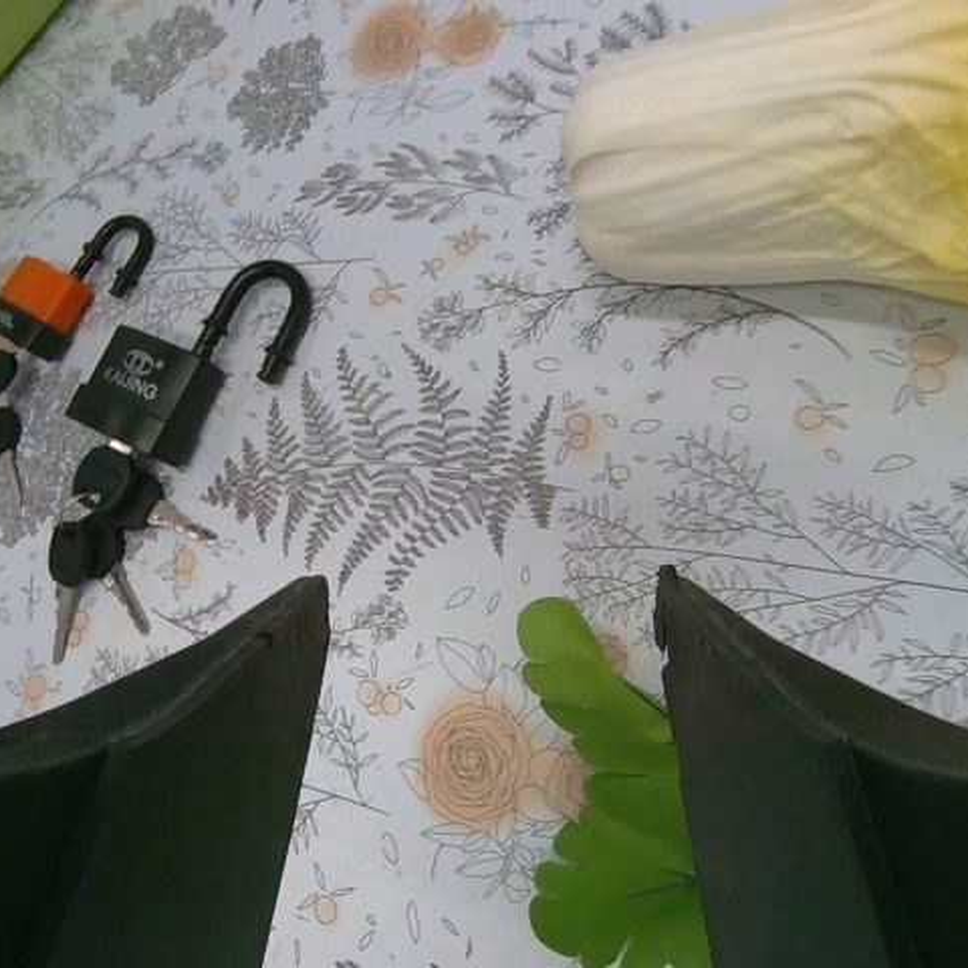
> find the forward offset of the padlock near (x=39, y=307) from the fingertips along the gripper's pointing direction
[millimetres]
Around 227 millimetres forward.
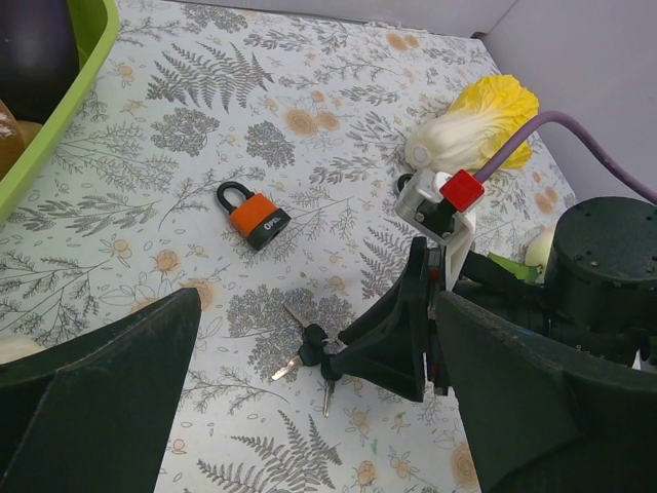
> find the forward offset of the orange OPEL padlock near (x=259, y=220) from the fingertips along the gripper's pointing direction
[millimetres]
Around 180 millimetres forward.
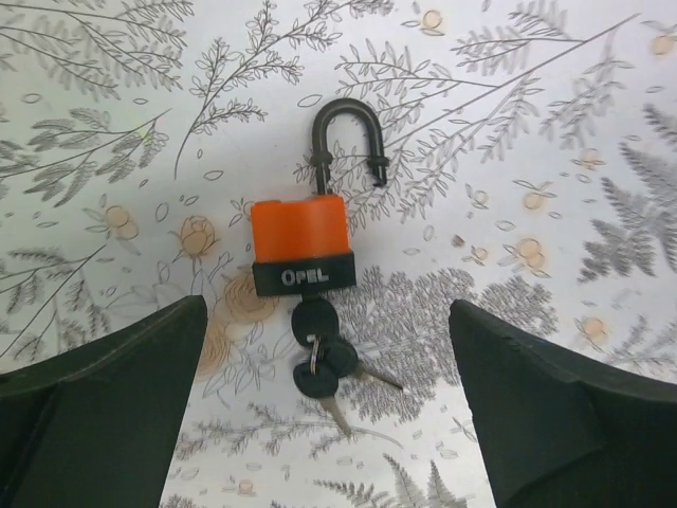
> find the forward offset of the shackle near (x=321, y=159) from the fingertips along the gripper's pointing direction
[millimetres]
Around 69 millimetres forward.
